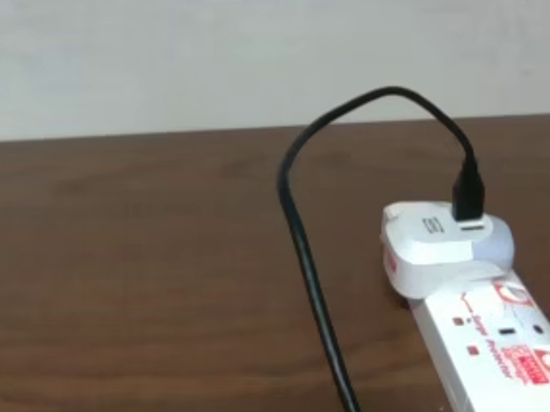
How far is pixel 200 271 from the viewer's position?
1.357 ft

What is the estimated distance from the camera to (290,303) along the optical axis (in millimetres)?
379

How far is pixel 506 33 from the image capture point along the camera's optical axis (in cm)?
58.2

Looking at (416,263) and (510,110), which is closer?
(416,263)

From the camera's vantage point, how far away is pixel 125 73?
57.2cm

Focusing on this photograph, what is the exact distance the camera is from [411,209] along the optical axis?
14.17 inches

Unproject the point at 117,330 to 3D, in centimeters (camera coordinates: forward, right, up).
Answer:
(36.5, -9.2, -7.3)

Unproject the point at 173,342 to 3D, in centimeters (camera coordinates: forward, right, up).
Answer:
(35.4, -5.8, -7.8)

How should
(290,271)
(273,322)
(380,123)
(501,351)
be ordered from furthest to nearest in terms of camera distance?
1. (380,123)
2. (290,271)
3. (273,322)
4. (501,351)

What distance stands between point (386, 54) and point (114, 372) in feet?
1.278

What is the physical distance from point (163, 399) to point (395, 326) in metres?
0.137

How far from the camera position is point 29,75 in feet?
1.857

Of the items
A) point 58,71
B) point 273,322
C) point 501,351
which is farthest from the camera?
point 58,71

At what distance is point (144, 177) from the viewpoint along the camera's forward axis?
0.535 m

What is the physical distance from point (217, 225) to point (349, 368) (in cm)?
17.3

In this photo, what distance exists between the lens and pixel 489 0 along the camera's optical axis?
565 millimetres

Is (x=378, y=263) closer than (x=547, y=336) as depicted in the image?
No

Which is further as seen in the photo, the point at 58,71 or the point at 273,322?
the point at 58,71

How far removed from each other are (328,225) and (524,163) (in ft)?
0.650

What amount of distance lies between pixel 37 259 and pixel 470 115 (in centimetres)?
42.5

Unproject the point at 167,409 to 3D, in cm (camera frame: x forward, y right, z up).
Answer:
(31.1, -5.4, -10.3)

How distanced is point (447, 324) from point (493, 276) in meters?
0.044

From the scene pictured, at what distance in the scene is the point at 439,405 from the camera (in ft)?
1.005
